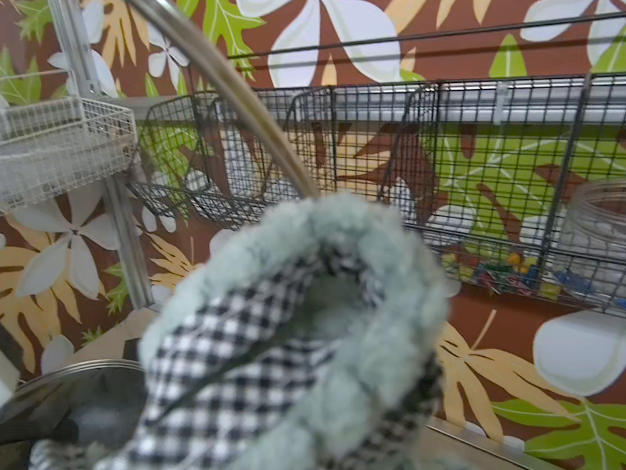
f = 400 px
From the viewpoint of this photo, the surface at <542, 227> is 44.8 centimetres away.
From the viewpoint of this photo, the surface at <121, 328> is 77.8 centimetres away.
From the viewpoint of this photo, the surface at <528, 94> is 38.7 centimetres away.
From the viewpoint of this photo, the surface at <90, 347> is 73.0 centimetres away.
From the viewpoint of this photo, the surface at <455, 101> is 41.5 centimetres away.
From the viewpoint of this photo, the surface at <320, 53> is 49.0 centimetres away.
